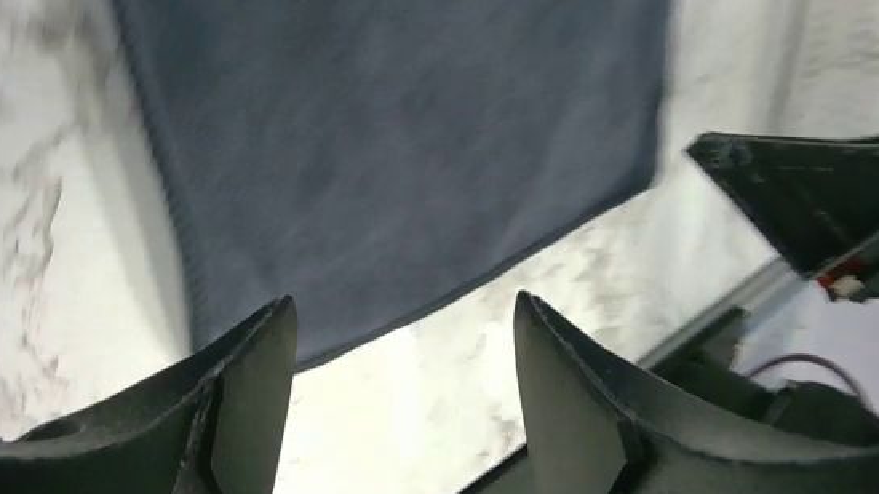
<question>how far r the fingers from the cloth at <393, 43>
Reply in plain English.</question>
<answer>Close to 12.4 centimeters.</answer>
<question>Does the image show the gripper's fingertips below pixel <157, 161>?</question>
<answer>Yes.</answer>
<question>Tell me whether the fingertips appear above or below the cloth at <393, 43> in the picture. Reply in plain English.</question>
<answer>The fingertips appear below the cloth at <393, 43> in the picture.</answer>
